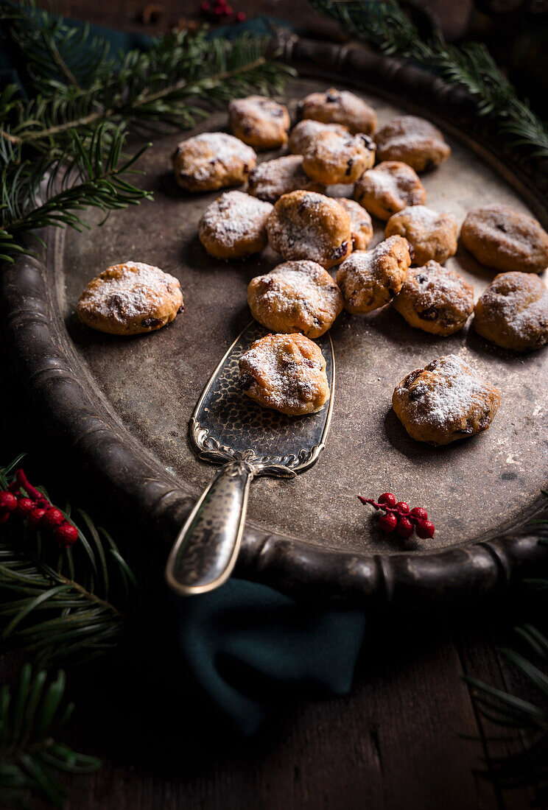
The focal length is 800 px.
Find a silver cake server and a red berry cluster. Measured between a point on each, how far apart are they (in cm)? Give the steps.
Silver cake server: at (241, 462), depth ~ 40.9 cm
Red berry cluster: at (401, 517), depth ~ 39.6 cm
Gap in the image plane ~ 8.4 cm
Depth gap = 40.9 - 39.6 = 1.3 cm
Distance = sqrt(gap in the image plane**2 + depth gap**2) = sqrt(8.4**2 + 1.3**2) = 8.5 cm
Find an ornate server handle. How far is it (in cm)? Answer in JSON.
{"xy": [211, 532], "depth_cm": 34.8}
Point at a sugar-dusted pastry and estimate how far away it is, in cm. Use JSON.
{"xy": [130, 299], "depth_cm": 46.6}
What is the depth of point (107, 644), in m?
0.368
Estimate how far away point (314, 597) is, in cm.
36.8
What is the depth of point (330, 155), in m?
0.538
